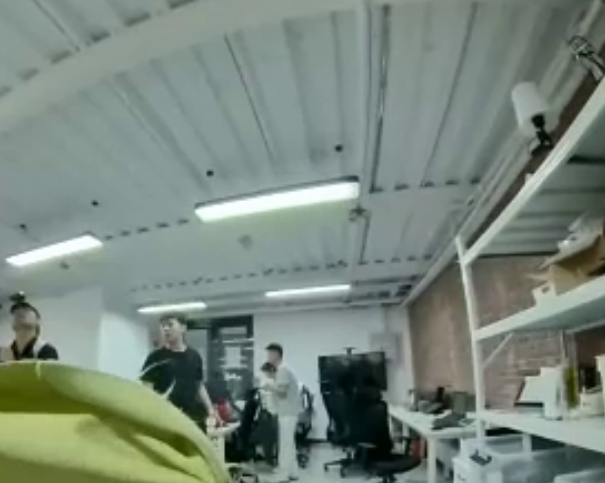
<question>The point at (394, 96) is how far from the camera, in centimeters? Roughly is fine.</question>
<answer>It's roughly 225 centimeters from the lens.</answer>
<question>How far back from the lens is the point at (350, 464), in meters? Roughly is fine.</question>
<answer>About 3.75 meters from the camera.</answer>
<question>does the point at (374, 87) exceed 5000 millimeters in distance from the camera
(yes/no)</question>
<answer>No</answer>
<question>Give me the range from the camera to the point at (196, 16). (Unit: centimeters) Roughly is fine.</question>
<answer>Depth: 144 centimeters.</answer>
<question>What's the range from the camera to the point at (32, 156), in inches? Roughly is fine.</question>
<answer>The depth is 83 inches.</answer>
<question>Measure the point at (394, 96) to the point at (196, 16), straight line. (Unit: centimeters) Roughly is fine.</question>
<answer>133 centimeters or so.</answer>
